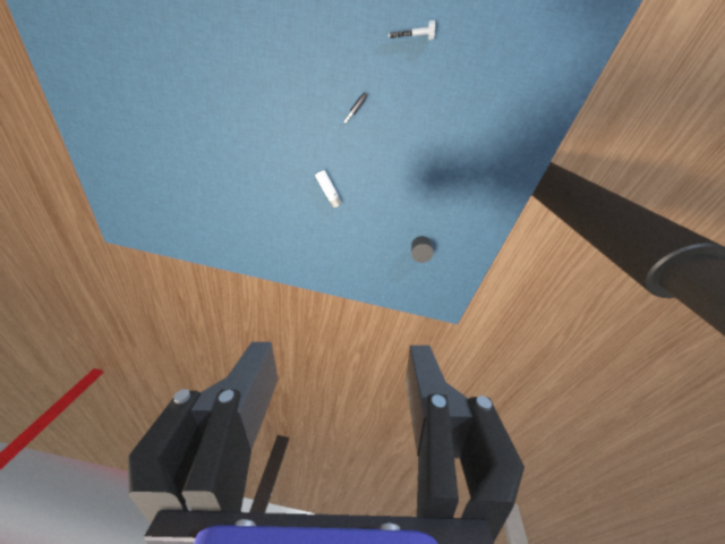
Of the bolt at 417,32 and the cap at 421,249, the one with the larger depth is the cap.
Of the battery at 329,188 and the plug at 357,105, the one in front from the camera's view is the plug.
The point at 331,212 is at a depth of 40 centimeters.
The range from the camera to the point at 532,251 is 108 centimeters.
